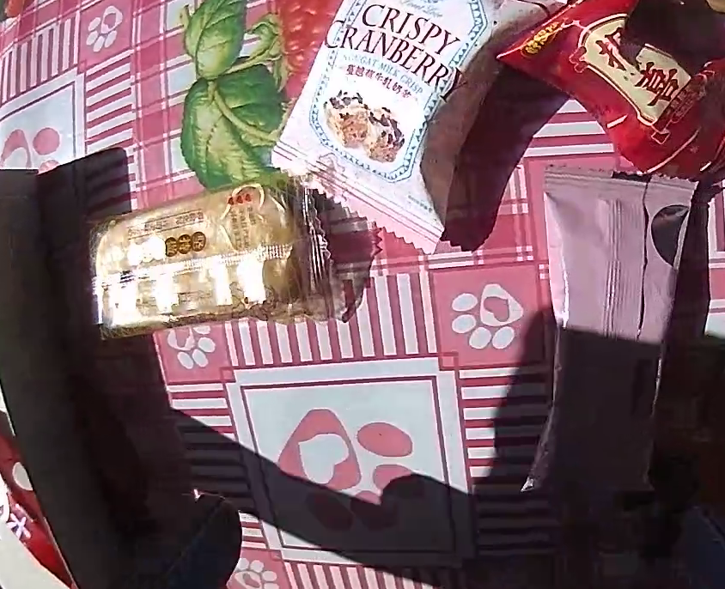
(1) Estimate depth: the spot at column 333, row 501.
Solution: 0.166 meters.
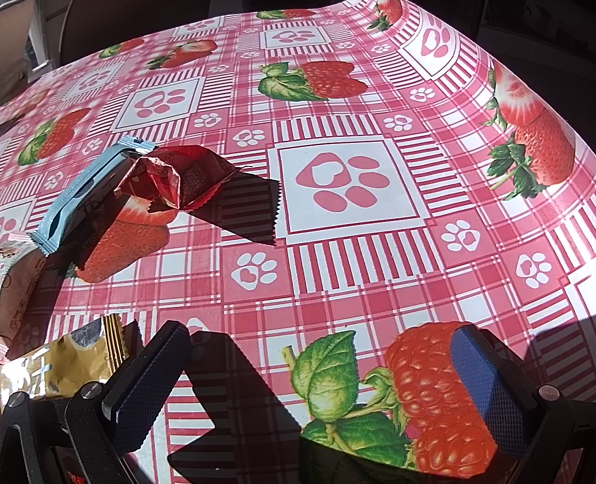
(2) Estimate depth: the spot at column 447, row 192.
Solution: 0.148 meters.
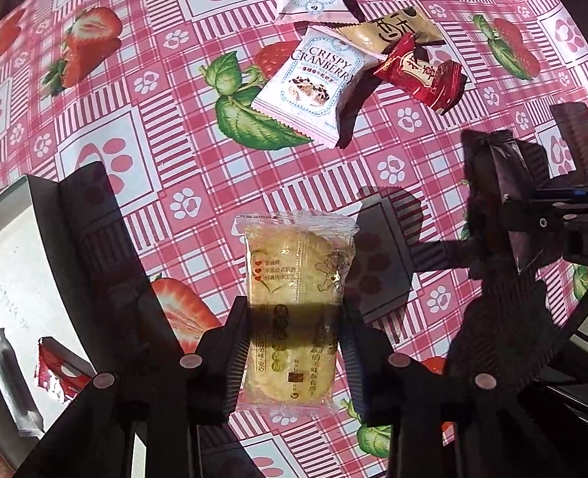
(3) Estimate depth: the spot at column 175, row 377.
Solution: 0.072 meters.
